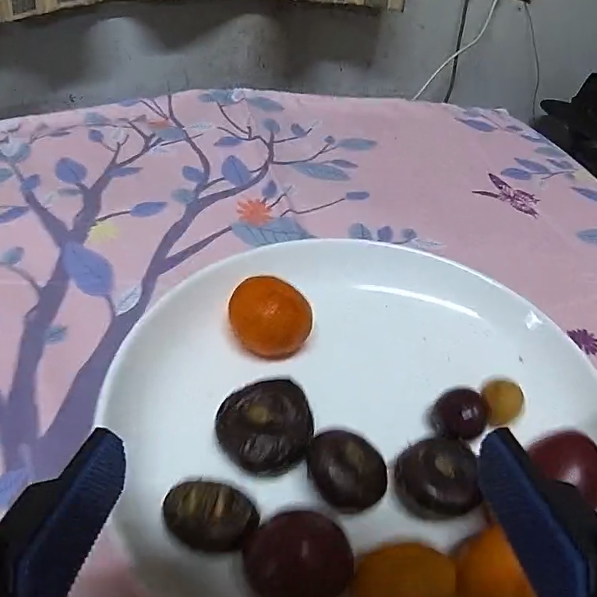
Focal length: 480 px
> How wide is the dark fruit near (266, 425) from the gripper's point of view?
About 4.1 centimetres
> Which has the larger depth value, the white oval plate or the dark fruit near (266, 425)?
The white oval plate
